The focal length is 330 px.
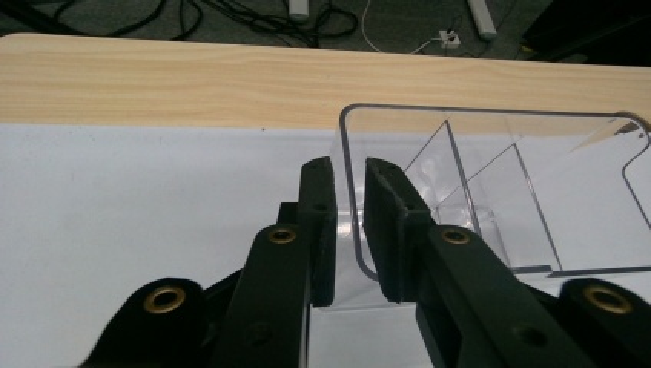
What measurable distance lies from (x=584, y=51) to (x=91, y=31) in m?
1.64

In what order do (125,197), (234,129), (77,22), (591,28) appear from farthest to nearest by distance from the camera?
(591,28) > (77,22) > (234,129) > (125,197)

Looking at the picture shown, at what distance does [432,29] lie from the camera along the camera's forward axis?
1289mm

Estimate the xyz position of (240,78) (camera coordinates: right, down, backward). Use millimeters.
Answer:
(-69, -85, -267)

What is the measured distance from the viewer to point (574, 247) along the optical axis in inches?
8.79

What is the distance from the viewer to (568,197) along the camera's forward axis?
0.24 meters

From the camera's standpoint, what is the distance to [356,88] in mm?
282

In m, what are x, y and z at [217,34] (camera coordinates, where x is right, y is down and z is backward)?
(-0.362, -0.500, -1.106)

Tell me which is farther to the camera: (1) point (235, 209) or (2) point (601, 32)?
(2) point (601, 32)

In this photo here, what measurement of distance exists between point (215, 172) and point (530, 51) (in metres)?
1.48

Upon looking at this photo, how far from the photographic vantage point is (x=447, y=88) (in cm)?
29.8

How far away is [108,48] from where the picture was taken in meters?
0.26

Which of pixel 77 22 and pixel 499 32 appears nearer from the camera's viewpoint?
pixel 77 22

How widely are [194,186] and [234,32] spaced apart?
3.531 ft

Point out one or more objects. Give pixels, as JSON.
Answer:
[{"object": "organizer", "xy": [493, 175]}]

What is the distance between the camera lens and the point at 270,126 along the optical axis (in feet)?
0.83

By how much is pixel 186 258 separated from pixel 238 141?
8.0 centimetres

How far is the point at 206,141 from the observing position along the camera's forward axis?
0.22 metres
